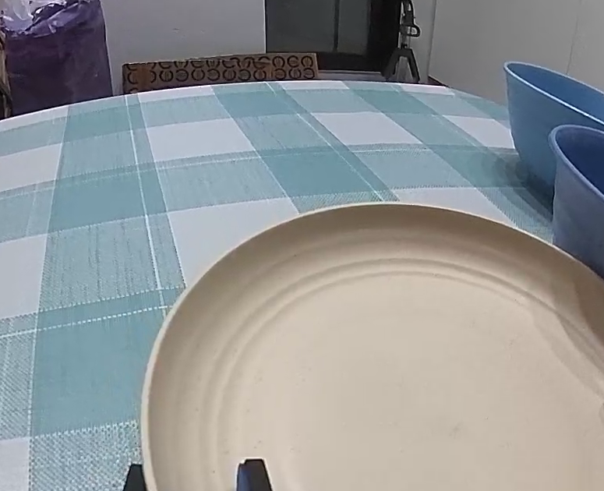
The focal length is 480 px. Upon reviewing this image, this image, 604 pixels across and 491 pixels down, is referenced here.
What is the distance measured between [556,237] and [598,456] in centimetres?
11.4

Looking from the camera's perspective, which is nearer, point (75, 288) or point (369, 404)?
point (369, 404)

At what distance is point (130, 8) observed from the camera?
39.63 inches

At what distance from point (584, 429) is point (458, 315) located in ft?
0.23

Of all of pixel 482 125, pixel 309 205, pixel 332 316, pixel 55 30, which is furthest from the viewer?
pixel 55 30

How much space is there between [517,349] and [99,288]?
0.20 meters

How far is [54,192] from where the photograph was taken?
300 millimetres

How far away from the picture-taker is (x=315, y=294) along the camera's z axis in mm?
188

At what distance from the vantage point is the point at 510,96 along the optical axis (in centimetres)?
35.0

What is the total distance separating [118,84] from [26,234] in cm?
96.5

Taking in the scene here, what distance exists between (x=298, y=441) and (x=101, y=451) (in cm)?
7.3

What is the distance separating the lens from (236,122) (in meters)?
0.41

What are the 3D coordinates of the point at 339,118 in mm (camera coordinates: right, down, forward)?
(38, -120, 441)

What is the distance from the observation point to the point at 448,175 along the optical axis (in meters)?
0.36

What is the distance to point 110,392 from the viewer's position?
17.2 cm

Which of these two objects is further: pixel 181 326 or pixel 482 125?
pixel 482 125

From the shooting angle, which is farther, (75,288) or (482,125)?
(482,125)

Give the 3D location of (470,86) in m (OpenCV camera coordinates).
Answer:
(0.714, -0.679, 1.837)

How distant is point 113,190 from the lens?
304 millimetres

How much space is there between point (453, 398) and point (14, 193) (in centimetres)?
31.0

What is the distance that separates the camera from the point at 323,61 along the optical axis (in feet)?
6.44

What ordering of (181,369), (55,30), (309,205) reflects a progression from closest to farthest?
(181,369) → (309,205) → (55,30)

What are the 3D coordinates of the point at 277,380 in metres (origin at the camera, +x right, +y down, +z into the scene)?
(-0.008, 0.045, 0.155)
